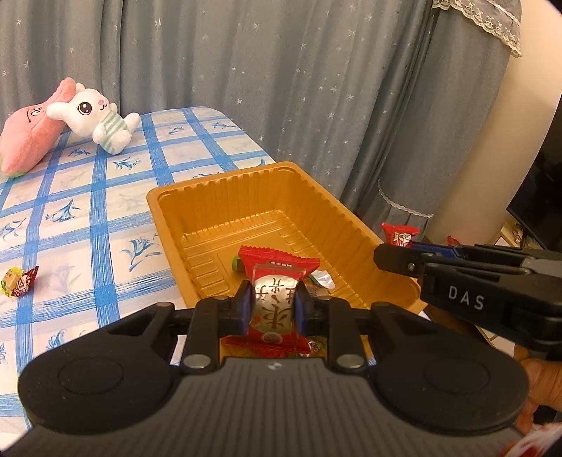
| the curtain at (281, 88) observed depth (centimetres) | 82.9 |
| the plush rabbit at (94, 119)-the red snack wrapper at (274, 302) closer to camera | red snack wrapper |
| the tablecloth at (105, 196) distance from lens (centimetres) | 34.4 |
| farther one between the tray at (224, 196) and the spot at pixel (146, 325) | tray at (224, 196) |
